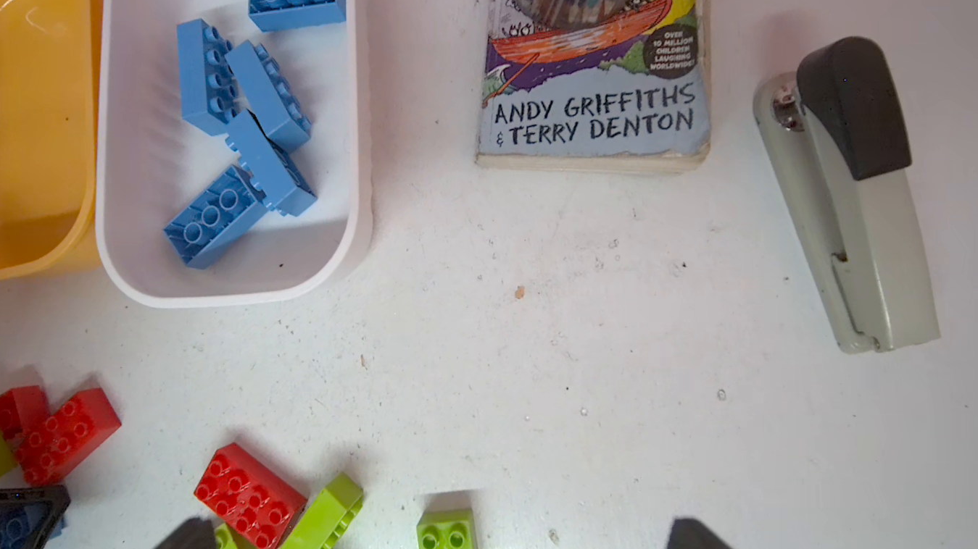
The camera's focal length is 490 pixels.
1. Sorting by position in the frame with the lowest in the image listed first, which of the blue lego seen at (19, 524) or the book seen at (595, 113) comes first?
the blue lego
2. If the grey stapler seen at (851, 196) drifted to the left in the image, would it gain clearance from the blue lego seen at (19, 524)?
no
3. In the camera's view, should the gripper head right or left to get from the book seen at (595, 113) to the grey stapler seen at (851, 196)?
right
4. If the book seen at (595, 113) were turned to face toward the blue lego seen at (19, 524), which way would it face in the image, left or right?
left
